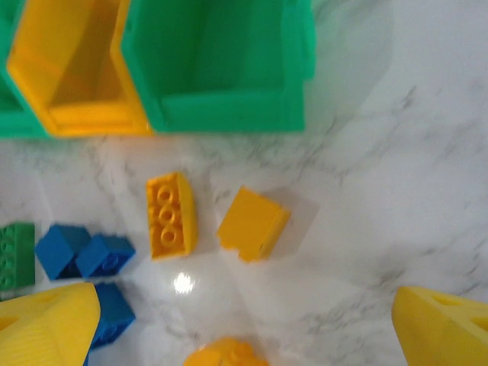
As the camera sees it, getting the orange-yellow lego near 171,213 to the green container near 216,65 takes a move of 3.1 cm to the right, 12.9 cm up and 3.3 cm forward.
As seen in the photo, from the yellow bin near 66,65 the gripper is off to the right.
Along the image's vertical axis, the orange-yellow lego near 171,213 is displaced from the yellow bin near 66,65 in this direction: down.
